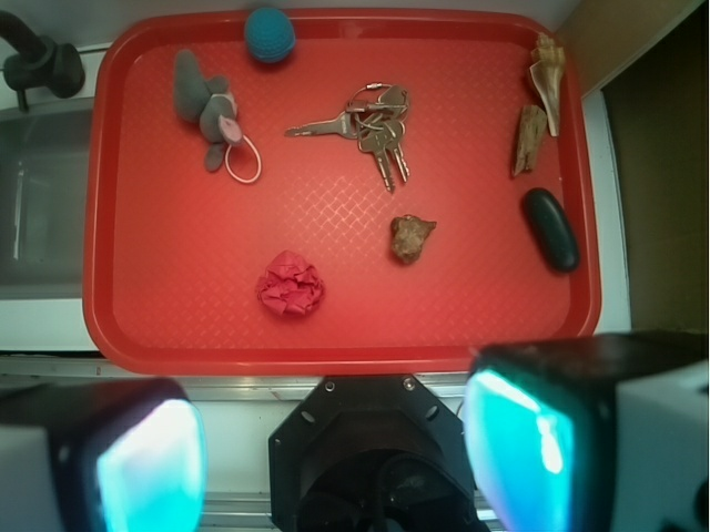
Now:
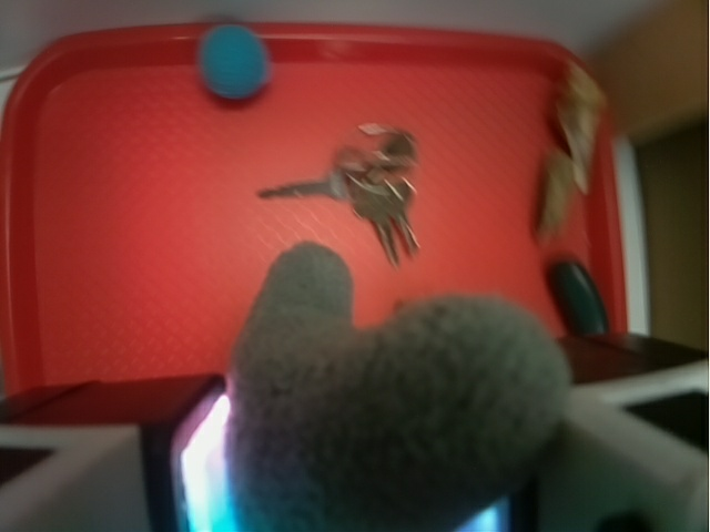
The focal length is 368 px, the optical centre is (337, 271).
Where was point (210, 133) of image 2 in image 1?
[251, 89]
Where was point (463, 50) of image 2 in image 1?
[449, 26]
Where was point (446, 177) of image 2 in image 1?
[435, 123]
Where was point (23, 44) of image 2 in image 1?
[113, 24]
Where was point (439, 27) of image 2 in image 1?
[429, 9]
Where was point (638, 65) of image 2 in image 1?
[599, 33]
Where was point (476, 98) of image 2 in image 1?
[460, 62]
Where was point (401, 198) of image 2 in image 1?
[397, 139]
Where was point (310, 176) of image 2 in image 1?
[325, 121]
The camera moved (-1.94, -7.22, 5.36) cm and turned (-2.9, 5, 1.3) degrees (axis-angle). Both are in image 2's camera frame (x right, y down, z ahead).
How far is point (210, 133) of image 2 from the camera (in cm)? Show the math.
Match in image 1: (251, 89)
Lens distortion: small
With the camera's turn undone = (251, 89) rotated by (2.9, -5, -1.3) degrees = (209, 63)
Parallax in y = 63 − 133 = -70 px
Pixels from centre = 63 − 271 = -208 px
Depth = (focal length × move down − pixels from centre × move ahead) ÷ parallax = (368 × (-7.22) − (-208) × 5.36) ÷ (-70) = (-2656.96 − (-1114.88)) ÷ (-70) = -1542.08 ÷ (-70) = 22.0 cm
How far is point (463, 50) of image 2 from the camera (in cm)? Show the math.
Match in image 1: (449, 26)
Lens distortion: too large to triangulate
Depth ≈ 22.6 cm
